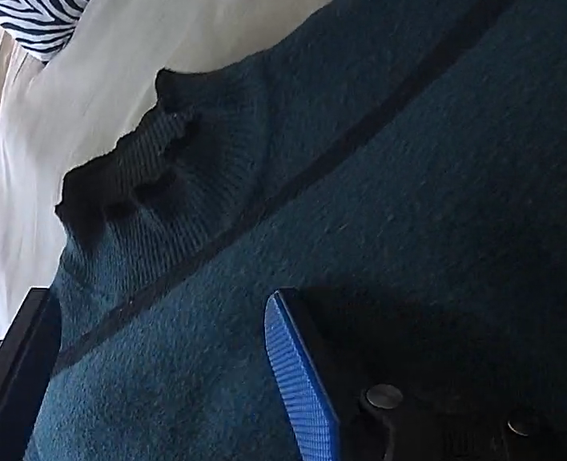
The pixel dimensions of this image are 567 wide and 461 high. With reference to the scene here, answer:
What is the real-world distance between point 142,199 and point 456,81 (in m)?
0.167

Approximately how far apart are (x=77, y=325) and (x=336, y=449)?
0.759 ft

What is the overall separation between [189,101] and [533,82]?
0.533 feet

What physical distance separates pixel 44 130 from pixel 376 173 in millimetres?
473

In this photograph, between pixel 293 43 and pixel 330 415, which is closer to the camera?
pixel 330 415

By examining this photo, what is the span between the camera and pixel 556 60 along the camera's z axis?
0.092 metres

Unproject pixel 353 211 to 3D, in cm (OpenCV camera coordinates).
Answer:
(1.9, -0.5, 13.2)

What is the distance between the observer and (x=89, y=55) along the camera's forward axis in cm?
43.6

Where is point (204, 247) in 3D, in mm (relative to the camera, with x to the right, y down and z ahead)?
(-30, 7, 189)

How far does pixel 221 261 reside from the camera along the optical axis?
0.174 meters

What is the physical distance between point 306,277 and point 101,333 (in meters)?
0.141

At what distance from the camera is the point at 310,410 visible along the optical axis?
3.35 inches

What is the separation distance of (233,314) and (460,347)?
8.1 cm

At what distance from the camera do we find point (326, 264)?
133 millimetres

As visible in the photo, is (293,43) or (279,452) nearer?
(279,452)

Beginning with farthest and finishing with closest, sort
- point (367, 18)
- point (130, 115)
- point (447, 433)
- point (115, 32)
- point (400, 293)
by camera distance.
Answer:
1. point (115, 32)
2. point (130, 115)
3. point (367, 18)
4. point (400, 293)
5. point (447, 433)

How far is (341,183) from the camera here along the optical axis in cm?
14.0

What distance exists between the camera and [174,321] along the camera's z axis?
18.4cm

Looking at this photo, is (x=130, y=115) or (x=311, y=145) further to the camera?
(x=130, y=115)

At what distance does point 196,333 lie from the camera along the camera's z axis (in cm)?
17.2

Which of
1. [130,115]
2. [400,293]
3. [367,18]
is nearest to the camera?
[400,293]

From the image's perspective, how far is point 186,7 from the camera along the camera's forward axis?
0.289 m

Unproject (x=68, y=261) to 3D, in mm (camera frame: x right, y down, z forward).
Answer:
(-132, 21, 286)
